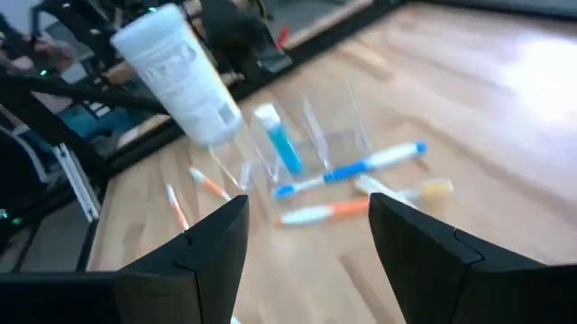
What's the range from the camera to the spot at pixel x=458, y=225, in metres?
0.252 m.
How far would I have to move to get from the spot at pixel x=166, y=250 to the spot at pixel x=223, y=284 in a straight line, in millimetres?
19 mm.
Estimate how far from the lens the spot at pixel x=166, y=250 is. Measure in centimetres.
6.6 cm.
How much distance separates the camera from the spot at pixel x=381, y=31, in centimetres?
56.9 cm.
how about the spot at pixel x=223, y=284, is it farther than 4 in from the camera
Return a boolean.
False
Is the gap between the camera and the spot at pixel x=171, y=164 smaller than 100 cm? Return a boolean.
True
